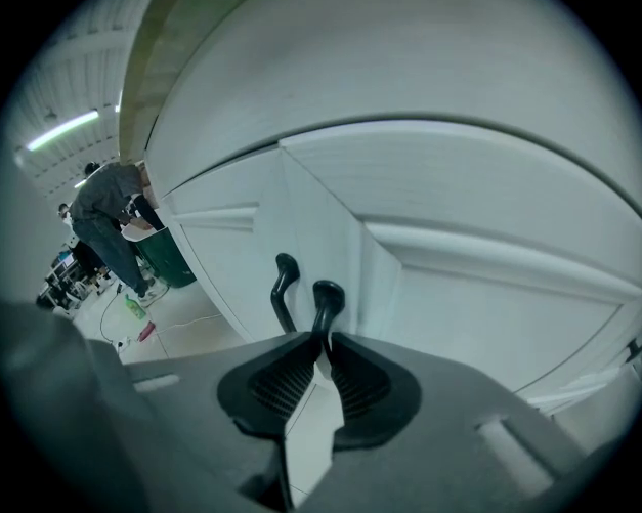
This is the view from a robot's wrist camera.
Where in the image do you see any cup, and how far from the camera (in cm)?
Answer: Can't see any cup.
